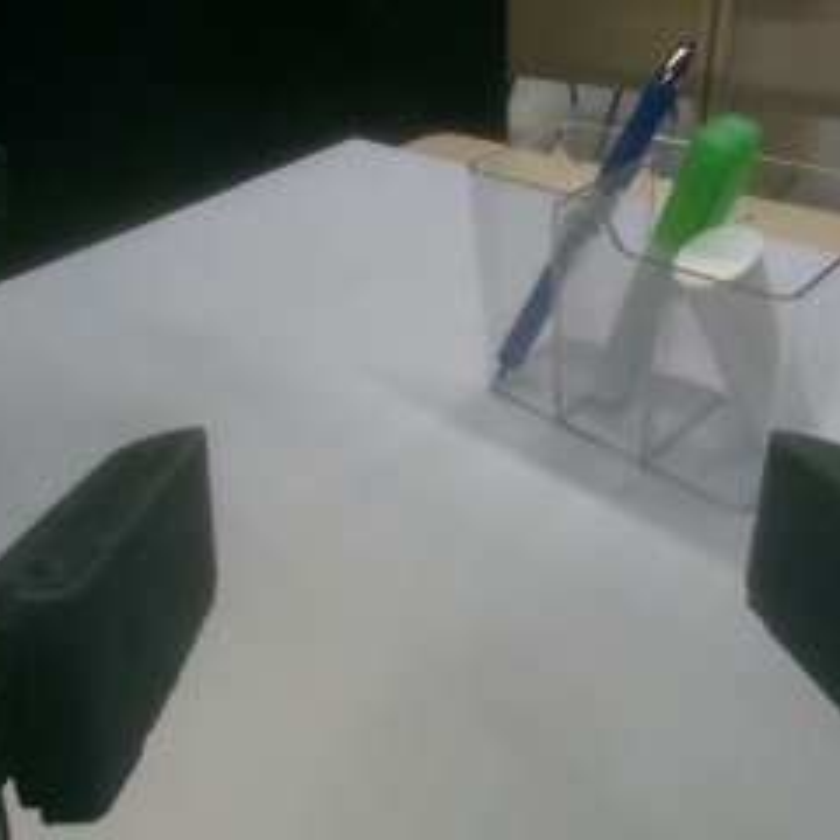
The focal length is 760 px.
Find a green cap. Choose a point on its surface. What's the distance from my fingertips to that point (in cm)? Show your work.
Where the fingertips would meet: at (471, 478), depth ≈ 11.2 cm
Green cap: at (673, 246), depth ≈ 25.1 cm
Ahead = object depth - fingertip depth = 25.1 - 11.2 = 13.9 cm
Right of the fingertips ≈ 7.8 cm
Down from the fingertips ≈ -6.7 cm
Straight-line distance = √(ahead² + right² + down²) = √(13.9² + 7.8² + (-6.7)²) = 17.3 cm
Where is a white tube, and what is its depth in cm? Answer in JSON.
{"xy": [740, 323], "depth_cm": 22.4}
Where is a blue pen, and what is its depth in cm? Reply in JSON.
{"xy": [589, 218], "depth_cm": 24.7}
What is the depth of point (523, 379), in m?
0.32
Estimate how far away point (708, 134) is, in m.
0.23
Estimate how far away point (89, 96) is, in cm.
84.0
